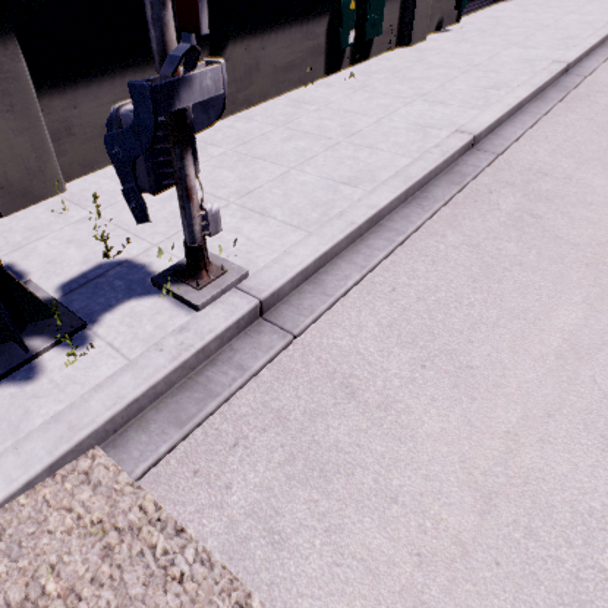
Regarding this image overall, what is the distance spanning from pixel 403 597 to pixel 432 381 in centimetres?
166

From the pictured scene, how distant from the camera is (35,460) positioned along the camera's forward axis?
3.01 meters

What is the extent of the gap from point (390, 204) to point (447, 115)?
3.37m

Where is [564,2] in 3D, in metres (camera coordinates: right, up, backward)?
(8.83, 10.43, -16.83)

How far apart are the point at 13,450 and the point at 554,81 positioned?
11.5m

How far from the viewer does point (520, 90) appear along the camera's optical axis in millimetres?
9133

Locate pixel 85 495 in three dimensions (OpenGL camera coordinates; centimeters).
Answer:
(-145, -126, -300)

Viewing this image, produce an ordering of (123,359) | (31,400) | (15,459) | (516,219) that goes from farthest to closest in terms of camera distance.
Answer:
1. (516,219)
2. (123,359)
3. (31,400)
4. (15,459)

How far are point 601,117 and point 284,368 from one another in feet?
26.3

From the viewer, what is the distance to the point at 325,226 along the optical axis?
17.6 ft

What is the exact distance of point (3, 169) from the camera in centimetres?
531

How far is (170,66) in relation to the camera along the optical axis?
311cm

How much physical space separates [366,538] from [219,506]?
959 millimetres

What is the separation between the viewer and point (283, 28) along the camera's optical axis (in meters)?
8.62

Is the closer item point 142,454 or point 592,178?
point 142,454

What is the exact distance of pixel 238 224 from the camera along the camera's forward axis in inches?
213

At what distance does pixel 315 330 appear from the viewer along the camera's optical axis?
4462 millimetres

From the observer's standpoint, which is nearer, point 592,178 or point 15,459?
point 15,459

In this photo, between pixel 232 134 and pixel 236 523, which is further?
pixel 232 134

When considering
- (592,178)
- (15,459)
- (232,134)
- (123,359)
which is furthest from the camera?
(232,134)

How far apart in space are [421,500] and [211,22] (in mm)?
7427

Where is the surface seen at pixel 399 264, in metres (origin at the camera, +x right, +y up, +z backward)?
(1.01, 0.45, -5.29)

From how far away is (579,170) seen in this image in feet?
23.3
